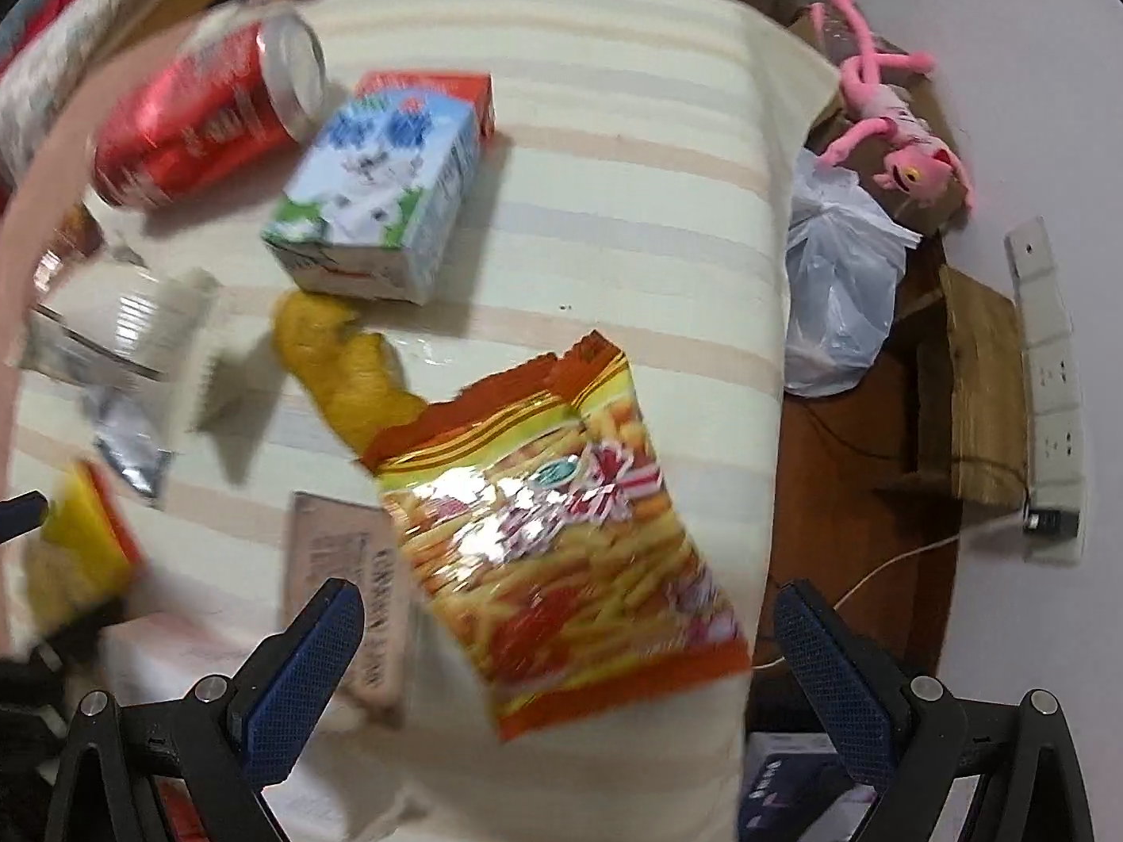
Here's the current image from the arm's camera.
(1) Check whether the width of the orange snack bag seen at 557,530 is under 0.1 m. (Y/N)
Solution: Y
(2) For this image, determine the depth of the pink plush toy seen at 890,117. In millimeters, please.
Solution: ~419 mm
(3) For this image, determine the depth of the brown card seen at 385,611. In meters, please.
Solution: ~0.129 m
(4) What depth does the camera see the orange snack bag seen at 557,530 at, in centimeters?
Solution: ~13.3 cm
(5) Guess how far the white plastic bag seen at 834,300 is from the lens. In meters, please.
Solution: ~0.508 m
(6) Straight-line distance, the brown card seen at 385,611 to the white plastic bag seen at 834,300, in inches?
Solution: ~22.6 in
